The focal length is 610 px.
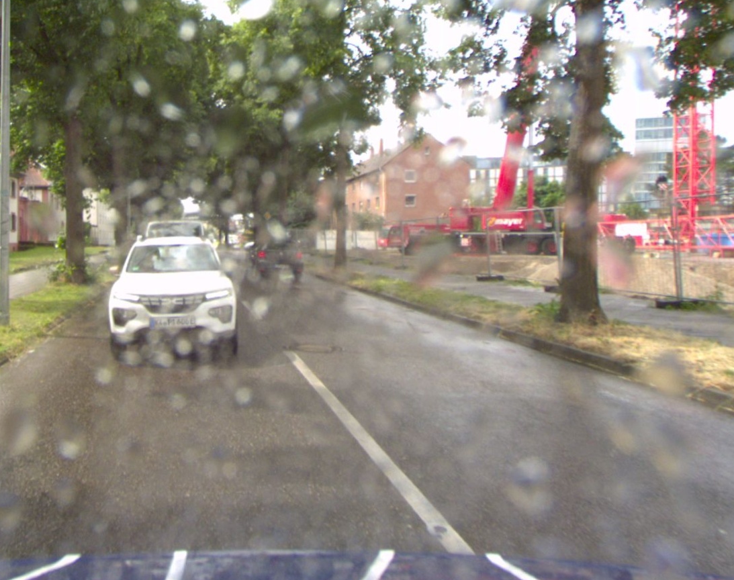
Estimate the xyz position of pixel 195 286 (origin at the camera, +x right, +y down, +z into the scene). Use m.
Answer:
(-2.17, -0.03, 7.49)

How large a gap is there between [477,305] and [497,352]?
166 inches

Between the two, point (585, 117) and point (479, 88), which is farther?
point (479, 88)

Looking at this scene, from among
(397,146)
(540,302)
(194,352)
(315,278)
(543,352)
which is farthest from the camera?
(397,146)

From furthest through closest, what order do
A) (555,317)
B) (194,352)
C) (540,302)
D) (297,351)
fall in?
(540,302) > (555,317) > (297,351) > (194,352)

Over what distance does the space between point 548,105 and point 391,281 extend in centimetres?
877

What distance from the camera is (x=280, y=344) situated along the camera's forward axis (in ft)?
29.8

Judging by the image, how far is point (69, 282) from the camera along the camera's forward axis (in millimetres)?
14668

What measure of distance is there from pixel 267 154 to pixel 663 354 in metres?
30.3

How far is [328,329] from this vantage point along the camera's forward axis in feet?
34.9

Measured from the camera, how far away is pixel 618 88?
1053cm

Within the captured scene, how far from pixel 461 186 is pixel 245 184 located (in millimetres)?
33422

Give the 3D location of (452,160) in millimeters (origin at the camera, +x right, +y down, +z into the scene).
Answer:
(8356, -14367, 72651)

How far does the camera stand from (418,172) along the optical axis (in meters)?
71.7

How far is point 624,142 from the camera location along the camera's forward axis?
12085 millimetres

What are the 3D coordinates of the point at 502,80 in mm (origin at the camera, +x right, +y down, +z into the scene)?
(2110, -3567, 11270)

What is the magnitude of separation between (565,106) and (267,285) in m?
11.1

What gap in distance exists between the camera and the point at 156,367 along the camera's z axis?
281 inches

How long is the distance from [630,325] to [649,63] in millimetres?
4212

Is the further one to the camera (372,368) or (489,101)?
(489,101)

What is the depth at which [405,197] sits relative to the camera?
7142 cm

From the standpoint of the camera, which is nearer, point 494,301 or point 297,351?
point 297,351

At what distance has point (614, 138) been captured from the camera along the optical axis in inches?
460
